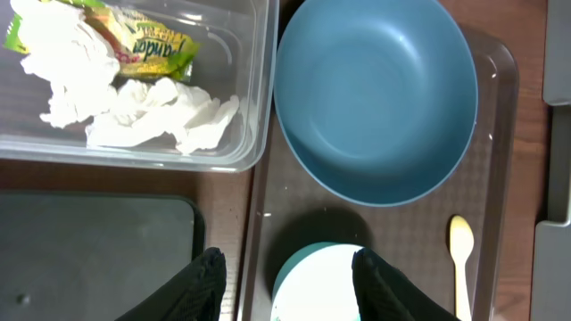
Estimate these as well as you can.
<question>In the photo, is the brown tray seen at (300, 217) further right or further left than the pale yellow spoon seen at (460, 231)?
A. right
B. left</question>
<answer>B</answer>
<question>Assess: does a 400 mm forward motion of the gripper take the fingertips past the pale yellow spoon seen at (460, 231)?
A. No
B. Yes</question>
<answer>B</answer>
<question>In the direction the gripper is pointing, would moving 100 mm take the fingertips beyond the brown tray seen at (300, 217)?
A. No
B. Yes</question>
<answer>A</answer>
